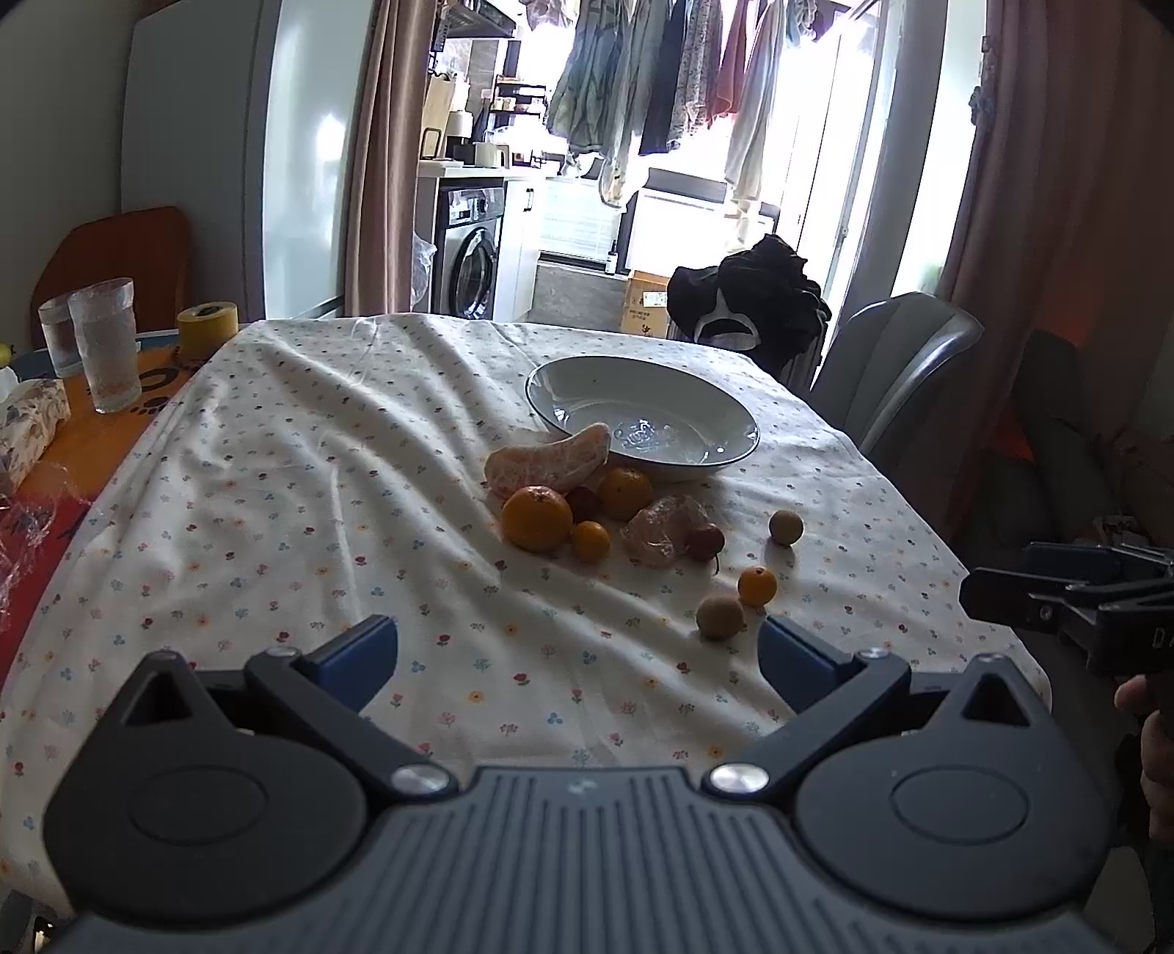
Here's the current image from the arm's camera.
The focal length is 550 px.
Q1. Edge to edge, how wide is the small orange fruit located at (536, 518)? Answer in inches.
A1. It measures about 1.7 inches.

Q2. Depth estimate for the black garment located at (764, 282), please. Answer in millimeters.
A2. I'd say 1302 millimeters.

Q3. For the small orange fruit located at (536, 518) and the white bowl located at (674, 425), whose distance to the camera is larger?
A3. My answer is the white bowl.

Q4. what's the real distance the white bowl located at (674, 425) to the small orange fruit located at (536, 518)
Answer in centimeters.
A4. The distance is about 22.4 centimeters.

